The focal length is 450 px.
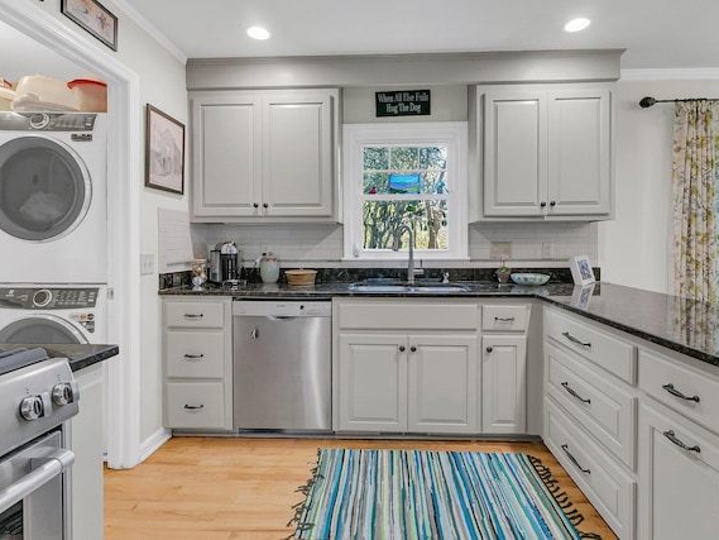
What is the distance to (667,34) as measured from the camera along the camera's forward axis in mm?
2764

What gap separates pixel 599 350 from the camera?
188 centimetres

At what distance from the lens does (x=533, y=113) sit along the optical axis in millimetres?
3005

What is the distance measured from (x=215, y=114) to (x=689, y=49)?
3.19m

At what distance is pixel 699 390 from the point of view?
1.26 meters

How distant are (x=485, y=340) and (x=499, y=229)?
1026 mm

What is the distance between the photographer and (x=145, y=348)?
2.62m

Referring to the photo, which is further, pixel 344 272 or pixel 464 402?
pixel 344 272

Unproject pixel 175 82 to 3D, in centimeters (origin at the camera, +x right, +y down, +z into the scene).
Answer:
(-121, -122, 294)

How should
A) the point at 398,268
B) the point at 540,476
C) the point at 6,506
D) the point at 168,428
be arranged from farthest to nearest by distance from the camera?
1. the point at 398,268
2. the point at 168,428
3. the point at 540,476
4. the point at 6,506

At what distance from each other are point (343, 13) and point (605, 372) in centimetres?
224

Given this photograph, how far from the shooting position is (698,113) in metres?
3.22

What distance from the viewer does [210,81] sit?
3.08 metres

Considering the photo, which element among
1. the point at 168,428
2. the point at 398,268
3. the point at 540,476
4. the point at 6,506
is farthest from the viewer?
the point at 398,268

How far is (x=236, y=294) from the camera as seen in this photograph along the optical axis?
2.74 meters

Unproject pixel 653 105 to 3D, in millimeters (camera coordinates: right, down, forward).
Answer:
(2160, -1205, 3314)

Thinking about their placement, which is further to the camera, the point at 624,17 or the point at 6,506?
the point at 624,17

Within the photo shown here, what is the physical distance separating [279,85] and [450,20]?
3.87 feet

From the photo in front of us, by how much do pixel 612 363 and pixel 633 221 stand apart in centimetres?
204

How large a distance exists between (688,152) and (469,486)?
280cm

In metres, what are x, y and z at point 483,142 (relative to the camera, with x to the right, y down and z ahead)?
(0.84, -0.86, 3.05)

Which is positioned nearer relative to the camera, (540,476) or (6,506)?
(6,506)

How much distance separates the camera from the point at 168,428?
2811mm
